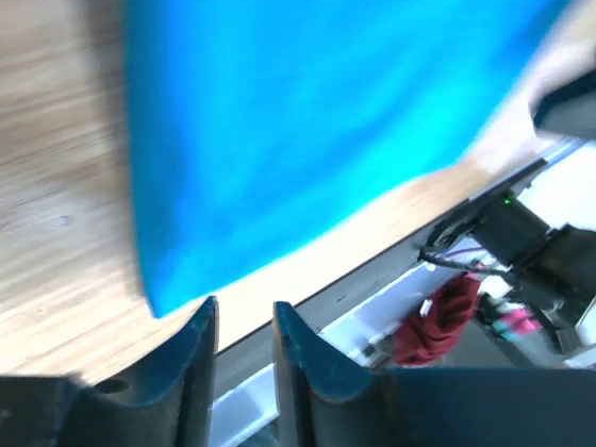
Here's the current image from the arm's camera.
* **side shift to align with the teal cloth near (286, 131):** Right by 0.5 in
